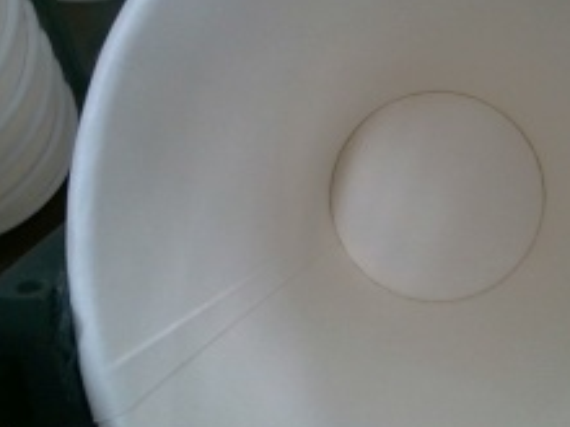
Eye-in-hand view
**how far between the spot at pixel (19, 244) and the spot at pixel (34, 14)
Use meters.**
0.070 meters

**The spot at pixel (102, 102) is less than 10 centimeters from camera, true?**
yes

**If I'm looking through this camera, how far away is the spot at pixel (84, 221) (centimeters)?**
7.2 centimeters

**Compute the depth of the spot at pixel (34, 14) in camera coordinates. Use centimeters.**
15.9 centimeters

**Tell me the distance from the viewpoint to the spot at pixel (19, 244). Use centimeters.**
18.6 centimeters

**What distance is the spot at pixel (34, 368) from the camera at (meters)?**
0.067 meters

